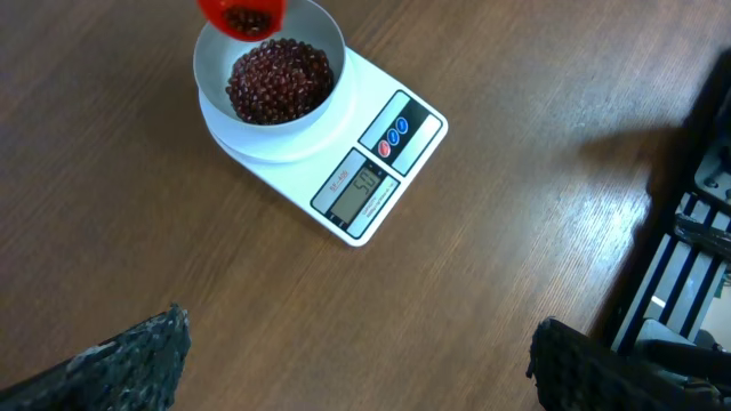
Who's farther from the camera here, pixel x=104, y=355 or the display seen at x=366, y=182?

the display seen at x=366, y=182

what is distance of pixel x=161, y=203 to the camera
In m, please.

0.354 meters

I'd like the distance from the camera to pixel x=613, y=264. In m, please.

0.351 meters

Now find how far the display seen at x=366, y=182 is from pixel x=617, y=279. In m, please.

0.255 meters

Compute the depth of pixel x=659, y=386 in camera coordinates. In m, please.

0.063 meters

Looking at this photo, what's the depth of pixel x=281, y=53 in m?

0.335 meters

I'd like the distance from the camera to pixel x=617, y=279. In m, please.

0.348 meters

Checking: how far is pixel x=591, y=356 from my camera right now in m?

0.076 meters

